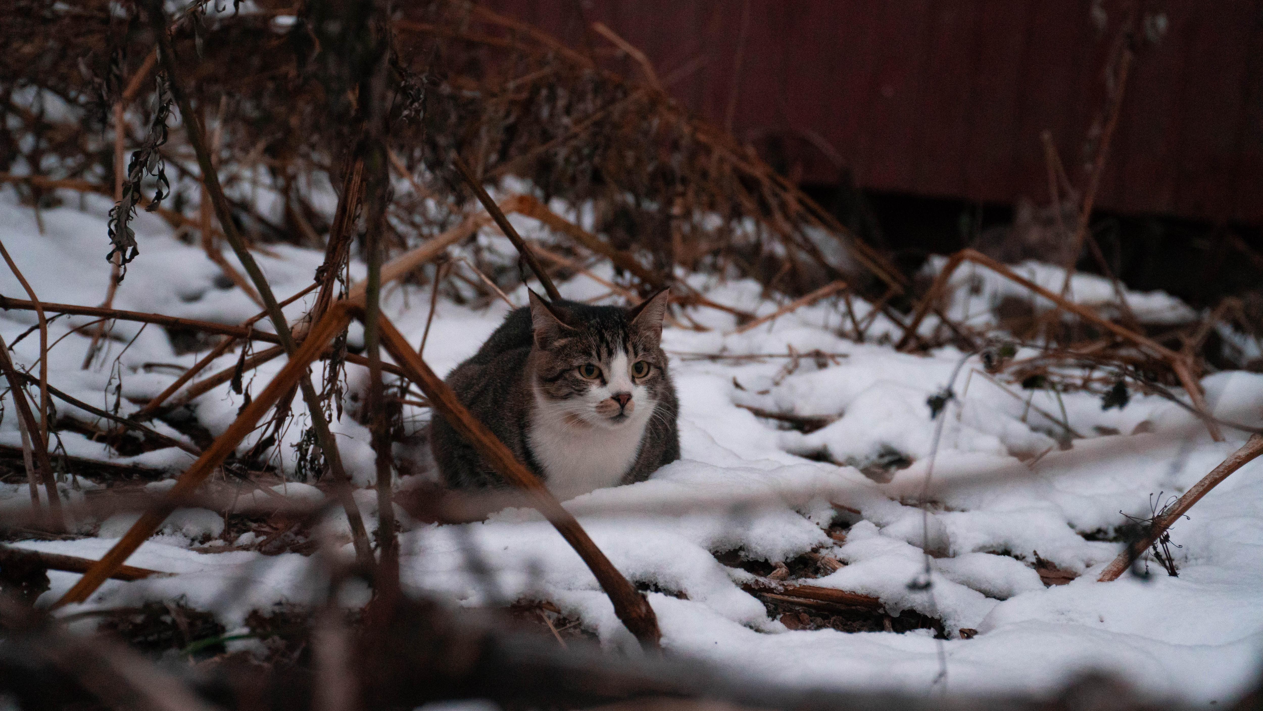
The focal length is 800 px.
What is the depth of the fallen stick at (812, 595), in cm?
181.8
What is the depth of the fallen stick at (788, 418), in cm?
308.2
